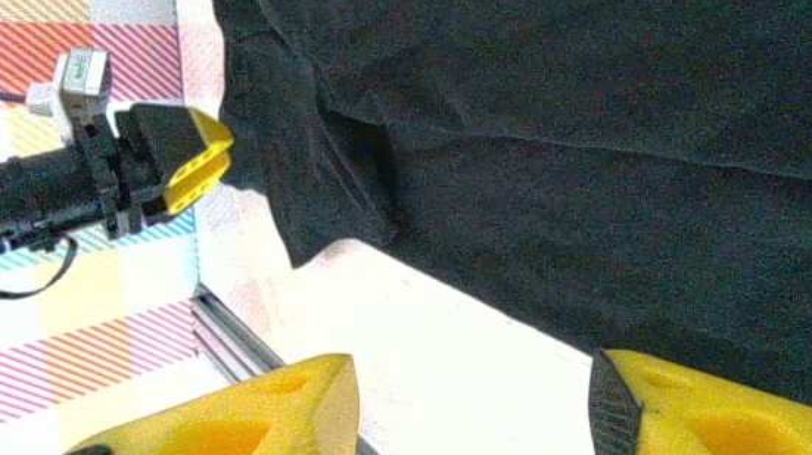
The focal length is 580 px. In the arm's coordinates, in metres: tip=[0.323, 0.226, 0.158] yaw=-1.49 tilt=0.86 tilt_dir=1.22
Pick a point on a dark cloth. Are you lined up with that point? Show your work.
Dark cloth: pixel (597, 62)
Where the gripper would land if lowered straight down: (788, 228)
Gap right in the picture ≈ -0.074 m
Gap up in the picture ≈ 0.056 m
Picture right, in the arm's axes = (cos(yaw), sin(yaw)) = (cos(-1.49), sin(-1.49)) = (0.081, -0.997)
Picture up, in the arm's axes = (-sin(yaw), cos(yaw)) = (0.997, 0.081)
Move = gap right × picture right + gap up × picture up = -0.074 × (0.081, -0.997) + 0.056 × (0.997, 0.081) = (0.050, 0.078) m
Goal = tip + move = (0.323, 0.226) + (0.050, 0.078) = (0.373, 0.304) m
Length of the move = √(0.050² + 0.078²) = 0.093 m
Lined up (within 0.02 m)? 0.093 ≥ 0.02, so no
